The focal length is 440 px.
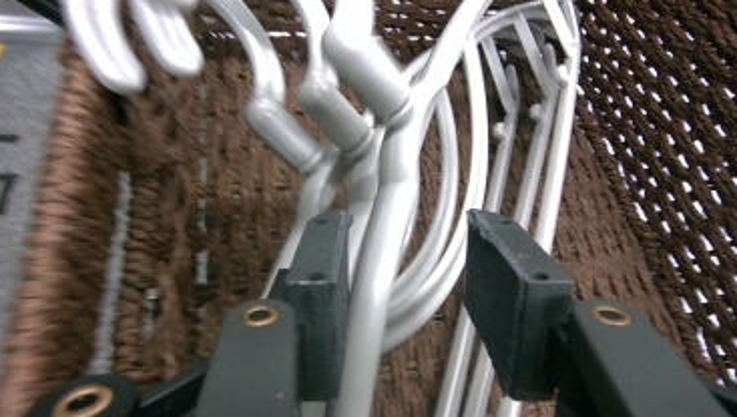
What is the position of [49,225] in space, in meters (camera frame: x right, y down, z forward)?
(-0.062, 0.003, 0.085)

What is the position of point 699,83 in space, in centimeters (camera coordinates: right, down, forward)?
(16.4, -6.2, 21.3)

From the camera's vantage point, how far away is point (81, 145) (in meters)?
0.10

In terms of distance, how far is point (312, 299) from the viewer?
0.07 m

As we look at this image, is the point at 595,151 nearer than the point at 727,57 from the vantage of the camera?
No

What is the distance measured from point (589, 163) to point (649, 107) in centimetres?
4.6

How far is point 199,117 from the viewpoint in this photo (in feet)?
0.77

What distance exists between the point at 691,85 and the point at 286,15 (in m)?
0.22

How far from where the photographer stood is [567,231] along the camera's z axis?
243mm

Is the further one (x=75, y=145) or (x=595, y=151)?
(x=595, y=151)

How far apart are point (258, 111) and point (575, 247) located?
188 millimetres

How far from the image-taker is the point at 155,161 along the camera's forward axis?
14.4cm

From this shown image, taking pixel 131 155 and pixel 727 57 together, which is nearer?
pixel 131 155

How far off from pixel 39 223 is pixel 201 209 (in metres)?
0.12

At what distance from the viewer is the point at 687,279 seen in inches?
8.70

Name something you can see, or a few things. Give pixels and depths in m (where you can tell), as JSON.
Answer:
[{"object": "basket", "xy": [683, 143], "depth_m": 0.221}, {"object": "hangers", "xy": [392, 175]}]

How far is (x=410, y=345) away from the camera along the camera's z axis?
0.20m

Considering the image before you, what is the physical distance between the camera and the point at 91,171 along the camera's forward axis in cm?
9.9
